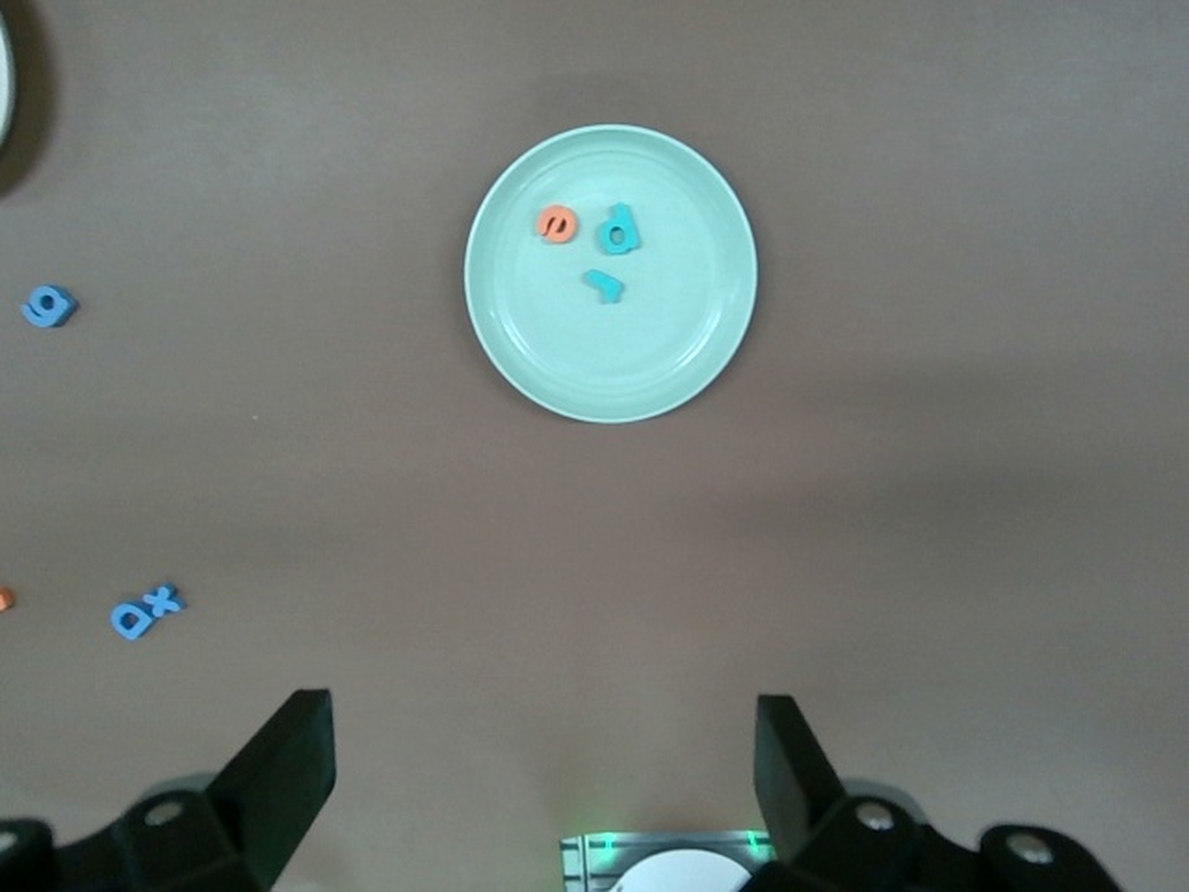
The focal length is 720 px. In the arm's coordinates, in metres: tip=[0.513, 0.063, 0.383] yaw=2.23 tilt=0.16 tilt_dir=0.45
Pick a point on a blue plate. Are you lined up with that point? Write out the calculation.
Blue plate: pixel (591, 354)
Where the gripper would land: (596, 390)
Offset right in the picture ~ -0.003 m
Offset up in the picture ~ 0.025 m
Picture right, in the arm's axes = (cos(yaw), sin(yaw)) = (cos(2.23), sin(2.23)) = (-0.612, 0.790)
Picture up, in the arm's axes = (-sin(yaw), cos(yaw)) = (-0.790, -0.612)
Move = offset right * picture right + offset up * picture up = -0.003 * (-0.612, 0.790) + 0.025 * (-0.790, -0.612) = (-0.018, -0.018) m
Target = tip + move = (0.513, 0.063) + (-0.018, -0.018) = (0.495, 0.045) m
Length of the move = sqrt((-0.018)**2 + (-0.018)**2) = 0.025 m
Lined up (within 0.02 m)? 0.025 >= 0.02, so no
